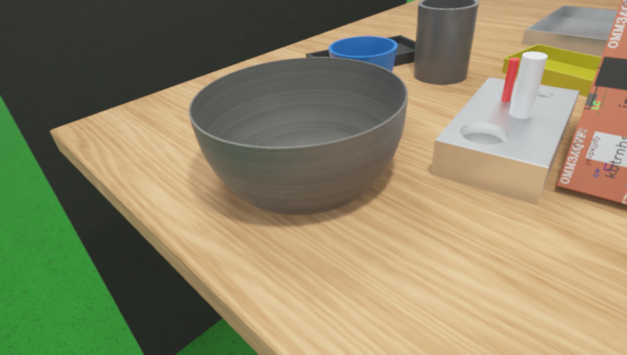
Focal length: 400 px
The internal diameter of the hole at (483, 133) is 4 cm.
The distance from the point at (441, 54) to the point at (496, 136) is 18 cm.
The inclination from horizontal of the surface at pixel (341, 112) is 65 degrees.
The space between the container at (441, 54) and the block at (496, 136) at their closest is 7 cm.
